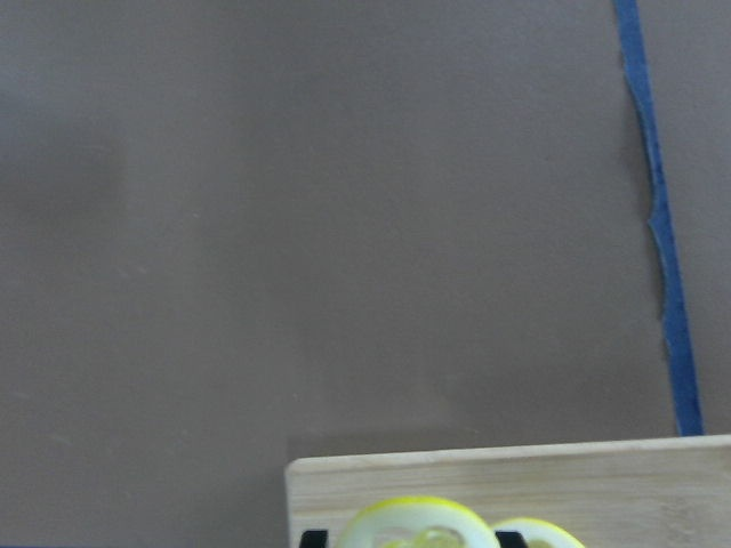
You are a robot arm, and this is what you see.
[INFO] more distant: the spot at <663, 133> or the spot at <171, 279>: spot at <171, 279>
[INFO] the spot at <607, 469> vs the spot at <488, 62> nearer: spot at <607, 469>
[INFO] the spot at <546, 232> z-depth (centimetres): 24.0
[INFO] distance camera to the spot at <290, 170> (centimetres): 27.1
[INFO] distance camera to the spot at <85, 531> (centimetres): 26.5
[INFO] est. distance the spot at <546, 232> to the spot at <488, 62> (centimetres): 8.9
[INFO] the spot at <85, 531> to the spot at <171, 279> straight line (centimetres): 13.4
